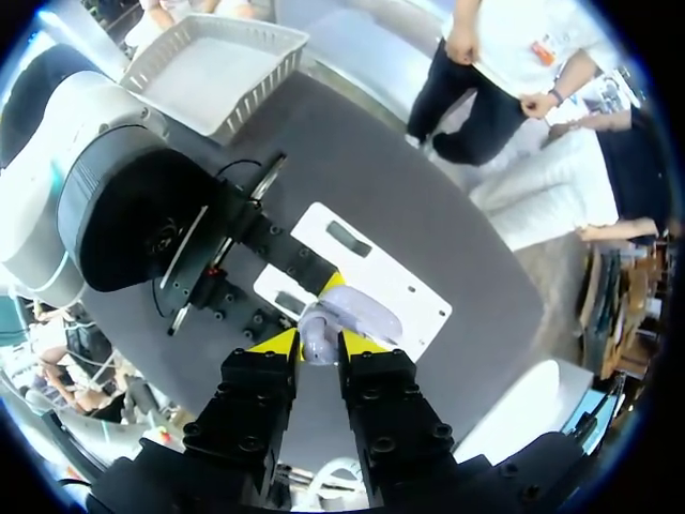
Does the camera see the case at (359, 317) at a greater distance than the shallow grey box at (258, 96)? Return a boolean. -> False
